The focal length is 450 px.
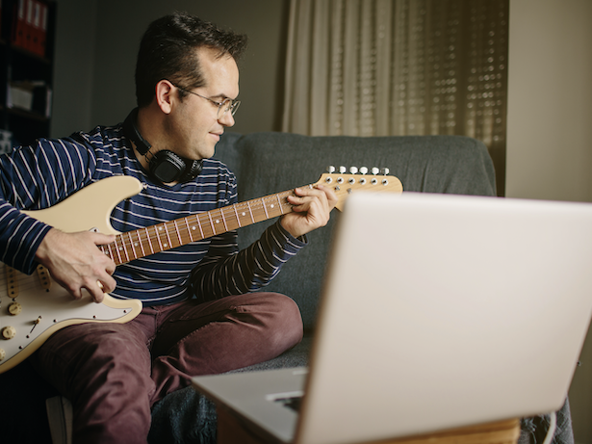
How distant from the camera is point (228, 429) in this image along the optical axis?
603 millimetres

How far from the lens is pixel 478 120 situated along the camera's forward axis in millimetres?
2145

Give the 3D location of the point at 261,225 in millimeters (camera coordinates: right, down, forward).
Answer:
(-114, 13, 1468)

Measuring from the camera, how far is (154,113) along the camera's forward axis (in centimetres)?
122

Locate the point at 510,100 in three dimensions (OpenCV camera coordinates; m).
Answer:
(0.76, -0.43, 1.61)

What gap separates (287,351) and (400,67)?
5.82 feet

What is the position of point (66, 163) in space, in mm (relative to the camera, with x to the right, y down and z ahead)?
(-537, -138, 1032)

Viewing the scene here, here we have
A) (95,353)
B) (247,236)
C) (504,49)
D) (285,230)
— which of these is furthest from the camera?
(504,49)

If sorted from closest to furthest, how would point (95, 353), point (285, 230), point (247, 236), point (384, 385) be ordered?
point (384, 385) → point (95, 353) → point (285, 230) → point (247, 236)

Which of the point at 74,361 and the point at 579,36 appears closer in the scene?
the point at 74,361

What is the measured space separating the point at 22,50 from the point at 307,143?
2.18 metres

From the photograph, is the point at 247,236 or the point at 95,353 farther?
the point at 247,236

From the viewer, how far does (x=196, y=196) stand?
1.23m

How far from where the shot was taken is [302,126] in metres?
2.60

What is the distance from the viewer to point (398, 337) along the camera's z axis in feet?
1.41

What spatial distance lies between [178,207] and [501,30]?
1758mm

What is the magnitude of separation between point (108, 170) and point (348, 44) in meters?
1.81

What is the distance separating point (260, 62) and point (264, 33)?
0.18 metres

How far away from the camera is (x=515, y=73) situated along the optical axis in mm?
1593

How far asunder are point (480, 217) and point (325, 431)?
0.80 ft

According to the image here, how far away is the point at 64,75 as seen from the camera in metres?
3.13

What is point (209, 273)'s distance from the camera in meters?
1.23

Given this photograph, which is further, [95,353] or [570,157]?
[570,157]
